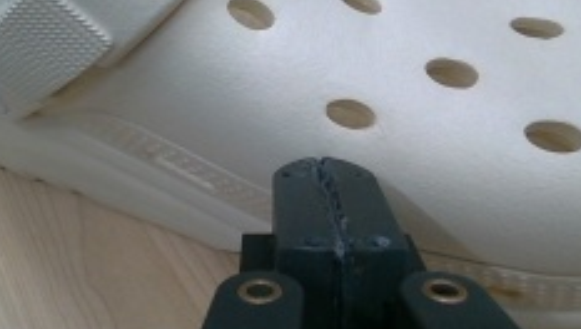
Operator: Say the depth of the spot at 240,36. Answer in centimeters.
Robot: 10.3 centimeters
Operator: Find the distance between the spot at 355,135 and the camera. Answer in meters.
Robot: 0.100 meters
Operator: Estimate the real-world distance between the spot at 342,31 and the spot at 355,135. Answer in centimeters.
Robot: 2.3 centimeters
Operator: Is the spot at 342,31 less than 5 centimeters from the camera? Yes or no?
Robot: No
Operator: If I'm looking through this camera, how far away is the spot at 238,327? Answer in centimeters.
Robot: 6.3 centimeters
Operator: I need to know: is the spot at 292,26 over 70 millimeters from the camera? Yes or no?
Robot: Yes
